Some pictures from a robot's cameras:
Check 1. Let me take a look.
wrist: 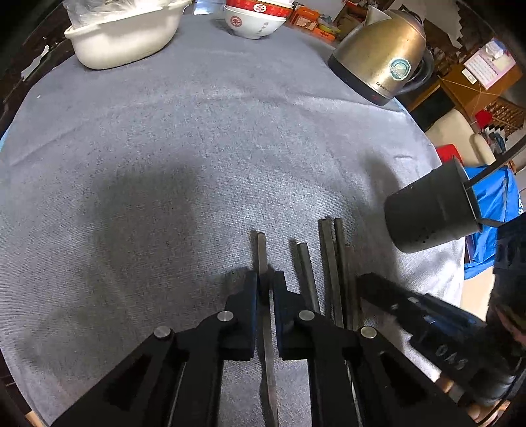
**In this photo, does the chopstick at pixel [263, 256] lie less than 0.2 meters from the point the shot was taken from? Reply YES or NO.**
YES

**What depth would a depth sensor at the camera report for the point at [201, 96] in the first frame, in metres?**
0.163 meters

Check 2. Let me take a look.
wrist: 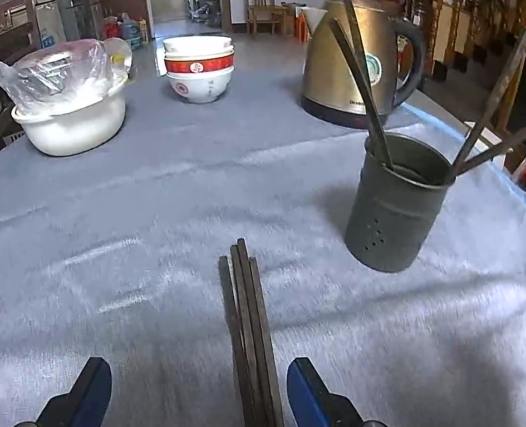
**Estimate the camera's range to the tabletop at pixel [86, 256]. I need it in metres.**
0.288 meters

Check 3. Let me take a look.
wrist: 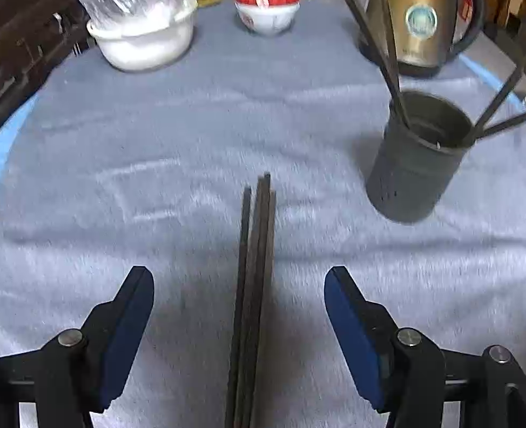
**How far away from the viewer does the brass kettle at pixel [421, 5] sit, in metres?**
0.371 meters

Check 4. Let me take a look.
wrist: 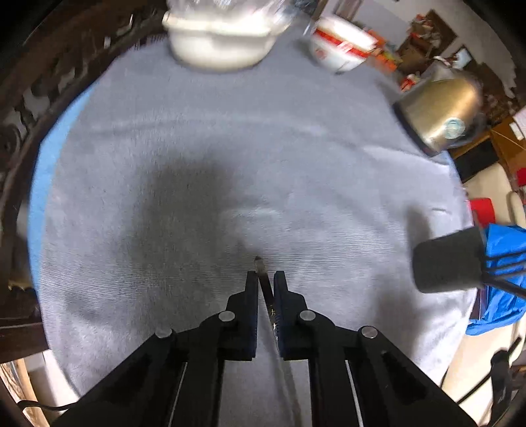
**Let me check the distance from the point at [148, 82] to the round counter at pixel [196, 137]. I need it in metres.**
0.136 meters

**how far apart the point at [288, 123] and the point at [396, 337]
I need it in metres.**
0.287 meters

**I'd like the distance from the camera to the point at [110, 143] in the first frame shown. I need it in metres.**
0.120 meters

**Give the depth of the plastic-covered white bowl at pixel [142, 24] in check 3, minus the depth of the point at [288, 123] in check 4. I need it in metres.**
0.172 meters

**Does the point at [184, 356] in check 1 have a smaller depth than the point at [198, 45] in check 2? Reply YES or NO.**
YES

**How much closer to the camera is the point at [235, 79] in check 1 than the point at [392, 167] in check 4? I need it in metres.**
0.061 meters

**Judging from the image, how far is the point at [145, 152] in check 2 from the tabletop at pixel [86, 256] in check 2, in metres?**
0.192 meters

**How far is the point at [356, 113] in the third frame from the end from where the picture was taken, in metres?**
0.503 meters

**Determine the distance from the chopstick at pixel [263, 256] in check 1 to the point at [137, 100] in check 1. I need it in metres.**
0.186 meters

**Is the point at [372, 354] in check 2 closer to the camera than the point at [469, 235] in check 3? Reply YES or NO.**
YES

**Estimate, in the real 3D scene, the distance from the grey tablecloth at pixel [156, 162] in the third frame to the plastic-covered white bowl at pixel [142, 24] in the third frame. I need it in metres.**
0.218 meters

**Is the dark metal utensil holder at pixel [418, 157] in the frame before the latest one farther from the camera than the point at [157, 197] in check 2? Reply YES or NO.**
NO

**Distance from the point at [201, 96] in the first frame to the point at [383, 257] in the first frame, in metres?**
0.240 meters

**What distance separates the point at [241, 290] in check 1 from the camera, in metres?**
0.123 meters

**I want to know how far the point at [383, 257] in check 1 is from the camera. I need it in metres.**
0.173 meters

